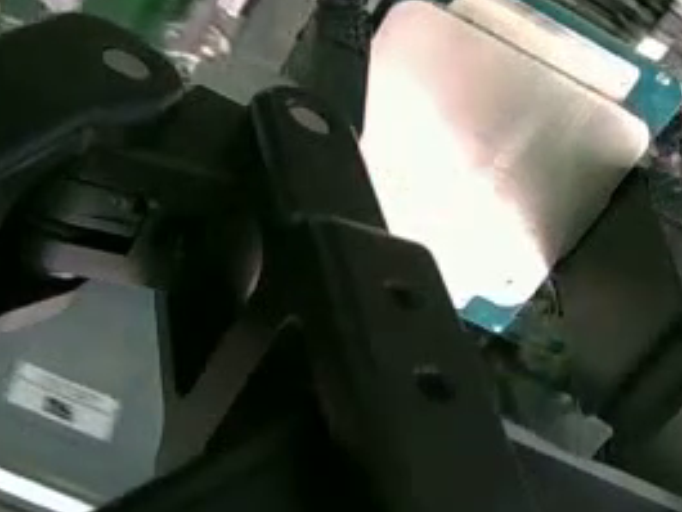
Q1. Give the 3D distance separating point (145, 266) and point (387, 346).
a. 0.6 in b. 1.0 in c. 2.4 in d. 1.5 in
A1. d. 1.5 in

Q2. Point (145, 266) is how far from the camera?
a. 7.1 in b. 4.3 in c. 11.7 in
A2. b. 4.3 in

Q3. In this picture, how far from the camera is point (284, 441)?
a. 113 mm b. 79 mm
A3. b. 79 mm

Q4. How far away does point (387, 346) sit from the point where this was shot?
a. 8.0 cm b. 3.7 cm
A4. a. 8.0 cm

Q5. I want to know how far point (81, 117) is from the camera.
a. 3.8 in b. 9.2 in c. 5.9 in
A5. a. 3.8 in

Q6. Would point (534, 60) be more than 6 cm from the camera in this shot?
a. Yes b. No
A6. a. Yes

